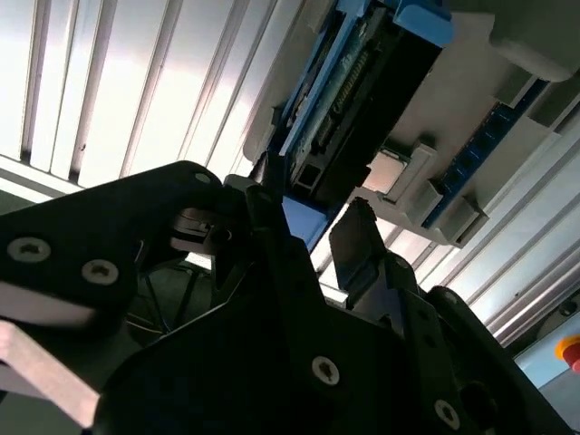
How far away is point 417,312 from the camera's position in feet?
0.30

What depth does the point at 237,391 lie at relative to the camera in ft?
0.20

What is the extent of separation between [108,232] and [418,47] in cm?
10.0

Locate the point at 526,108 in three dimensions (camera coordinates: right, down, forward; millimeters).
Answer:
(159, -72, 237)

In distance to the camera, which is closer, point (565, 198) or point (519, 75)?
point (519, 75)

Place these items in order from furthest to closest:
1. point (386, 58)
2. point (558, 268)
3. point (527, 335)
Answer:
point (527, 335), point (558, 268), point (386, 58)

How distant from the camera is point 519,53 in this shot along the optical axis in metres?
0.12

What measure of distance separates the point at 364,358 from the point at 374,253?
0.160ft

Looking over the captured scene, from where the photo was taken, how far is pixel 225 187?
111mm

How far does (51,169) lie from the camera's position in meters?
0.31

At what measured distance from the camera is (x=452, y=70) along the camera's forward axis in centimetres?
25.1

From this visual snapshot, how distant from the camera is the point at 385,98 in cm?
11.8

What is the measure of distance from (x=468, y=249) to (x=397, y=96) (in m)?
0.27

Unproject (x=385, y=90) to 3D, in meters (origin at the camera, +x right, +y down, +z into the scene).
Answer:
(0.032, -0.041, 0.116)

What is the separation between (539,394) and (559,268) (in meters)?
0.34

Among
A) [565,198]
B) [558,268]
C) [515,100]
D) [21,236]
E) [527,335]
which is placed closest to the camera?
[21,236]

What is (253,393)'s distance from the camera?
6.3 cm

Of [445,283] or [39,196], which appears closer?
[39,196]

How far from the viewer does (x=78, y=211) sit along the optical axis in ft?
0.25

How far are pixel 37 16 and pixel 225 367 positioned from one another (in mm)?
295

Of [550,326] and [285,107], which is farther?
[550,326]

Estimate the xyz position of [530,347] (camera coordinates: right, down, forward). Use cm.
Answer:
(24.8, 13.5, 36.3)

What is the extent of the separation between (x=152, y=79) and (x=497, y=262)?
0.35 m
